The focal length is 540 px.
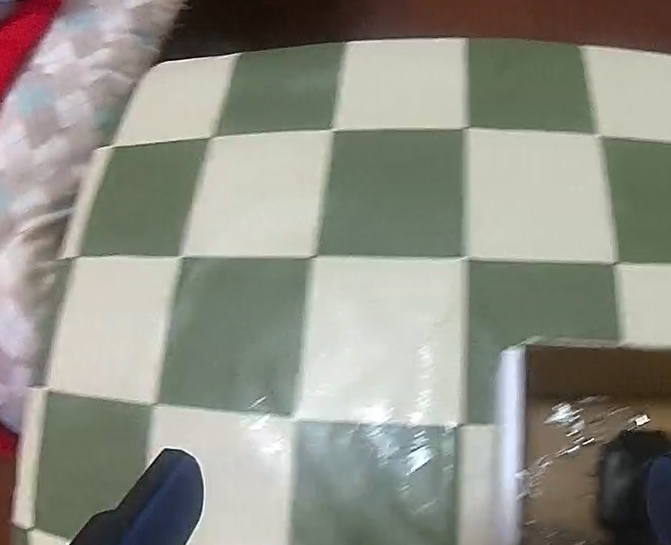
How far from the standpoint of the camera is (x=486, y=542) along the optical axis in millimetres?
205

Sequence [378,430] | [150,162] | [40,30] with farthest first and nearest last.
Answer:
[40,30]
[150,162]
[378,430]

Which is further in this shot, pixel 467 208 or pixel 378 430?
pixel 467 208

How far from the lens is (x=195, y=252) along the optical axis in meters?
0.291

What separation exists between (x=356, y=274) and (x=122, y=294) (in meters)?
0.134

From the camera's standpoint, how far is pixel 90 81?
389mm

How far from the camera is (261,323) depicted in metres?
0.267

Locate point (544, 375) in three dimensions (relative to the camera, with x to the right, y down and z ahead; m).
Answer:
(0.078, 0.039, 0.191)

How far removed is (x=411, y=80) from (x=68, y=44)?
294 millimetres

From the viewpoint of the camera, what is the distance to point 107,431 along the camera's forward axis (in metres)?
0.259

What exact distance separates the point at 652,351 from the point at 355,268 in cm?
14.9

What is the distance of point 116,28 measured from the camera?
411mm

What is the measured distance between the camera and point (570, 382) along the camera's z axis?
0.647 feet

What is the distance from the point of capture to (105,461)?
0.253 metres

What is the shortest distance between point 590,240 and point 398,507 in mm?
160

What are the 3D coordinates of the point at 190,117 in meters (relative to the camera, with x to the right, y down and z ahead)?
(-0.096, -0.100, 0.334)

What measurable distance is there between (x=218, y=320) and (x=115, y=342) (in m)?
0.063

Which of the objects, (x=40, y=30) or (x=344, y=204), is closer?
(x=344, y=204)

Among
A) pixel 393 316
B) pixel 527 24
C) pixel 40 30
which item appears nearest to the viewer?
pixel 393 316

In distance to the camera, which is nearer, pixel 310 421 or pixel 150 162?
pixel 310 421

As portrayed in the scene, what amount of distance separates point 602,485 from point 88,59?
0.458m

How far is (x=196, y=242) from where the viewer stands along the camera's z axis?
0.961 feet

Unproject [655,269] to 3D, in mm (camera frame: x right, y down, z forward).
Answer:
(159, -3, 237)
